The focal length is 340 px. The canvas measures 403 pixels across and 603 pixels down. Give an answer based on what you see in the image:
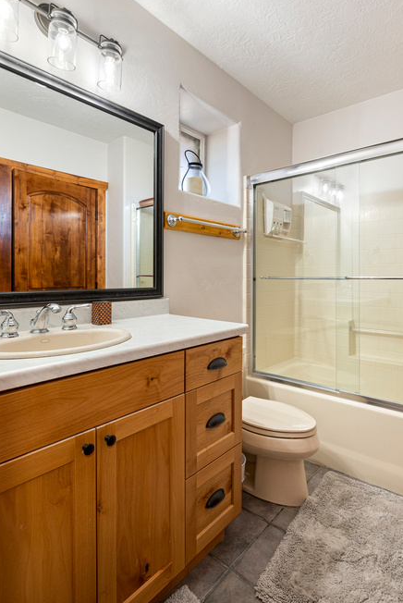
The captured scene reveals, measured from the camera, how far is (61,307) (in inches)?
51.5

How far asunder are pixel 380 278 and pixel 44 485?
1952 millimetres

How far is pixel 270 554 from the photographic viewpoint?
53.0 inches

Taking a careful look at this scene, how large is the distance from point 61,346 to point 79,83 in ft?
3.46

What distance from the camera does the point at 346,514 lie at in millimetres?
1561

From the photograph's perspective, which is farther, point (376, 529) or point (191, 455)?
point (376, 529)

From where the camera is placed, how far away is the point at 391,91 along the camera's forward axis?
7.27 feet

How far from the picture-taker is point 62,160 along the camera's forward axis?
4.32ft

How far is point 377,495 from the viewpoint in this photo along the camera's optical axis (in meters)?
1.70

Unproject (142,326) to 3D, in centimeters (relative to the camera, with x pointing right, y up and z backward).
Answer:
(-23, -10, -135)

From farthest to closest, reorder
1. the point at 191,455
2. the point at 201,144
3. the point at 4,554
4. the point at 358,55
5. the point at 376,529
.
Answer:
1. the point at 201,144
2. the point at 358,55
3. the point at 376,529
4. the point at 191,455
5. the point at 4,554

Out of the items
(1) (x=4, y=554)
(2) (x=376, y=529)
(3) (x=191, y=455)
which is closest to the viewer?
(1) (x=4, y=554)

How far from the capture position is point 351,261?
6.82 ft

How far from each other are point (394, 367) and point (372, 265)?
2.27ft

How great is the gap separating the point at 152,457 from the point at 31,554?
1.14 feet

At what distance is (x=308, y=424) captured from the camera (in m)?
1.61

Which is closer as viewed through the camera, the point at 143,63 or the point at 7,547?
the point at 7,547

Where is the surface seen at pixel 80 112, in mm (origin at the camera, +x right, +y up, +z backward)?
(-486, 766, -1363)

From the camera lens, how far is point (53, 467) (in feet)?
2.60

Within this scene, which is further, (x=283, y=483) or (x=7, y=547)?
(x=283, y=483)

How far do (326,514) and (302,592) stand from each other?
0.45m

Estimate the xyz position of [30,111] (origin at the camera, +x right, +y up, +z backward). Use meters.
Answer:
(-0.62, 0.69, -1.23)

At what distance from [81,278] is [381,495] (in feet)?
5.87
